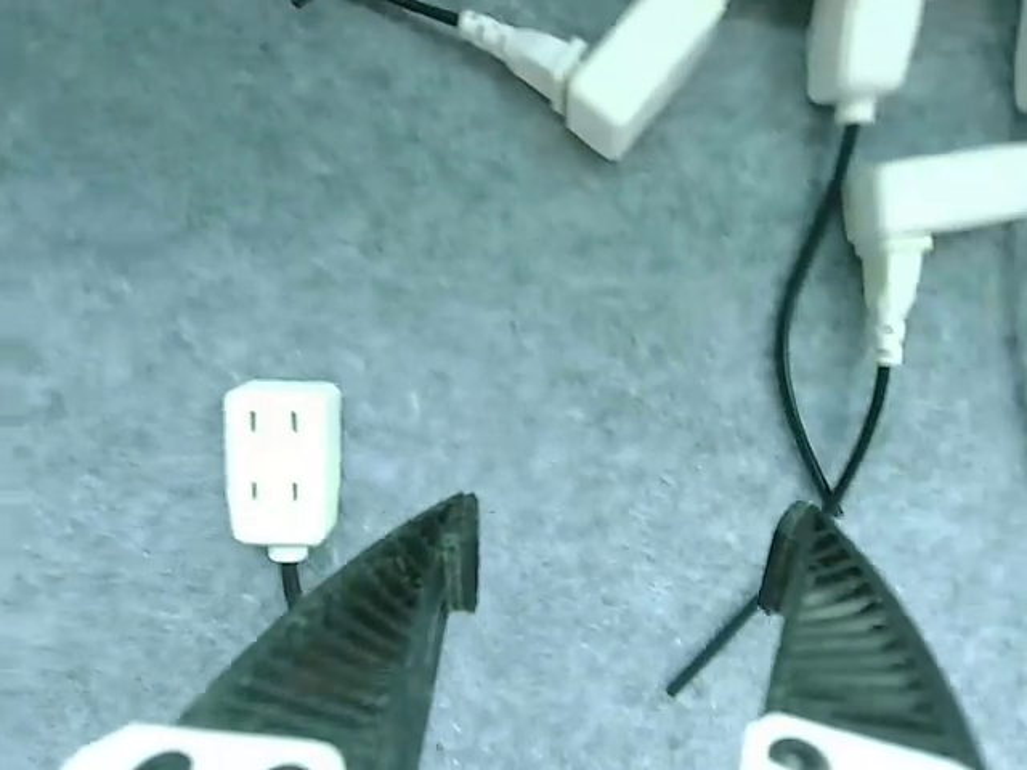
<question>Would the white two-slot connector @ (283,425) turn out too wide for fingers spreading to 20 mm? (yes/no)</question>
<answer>yes</answer>
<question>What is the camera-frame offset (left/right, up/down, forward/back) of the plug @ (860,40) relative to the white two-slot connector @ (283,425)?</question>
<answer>right 159 mm, then up 104 mm, then back 14 mm</answer>
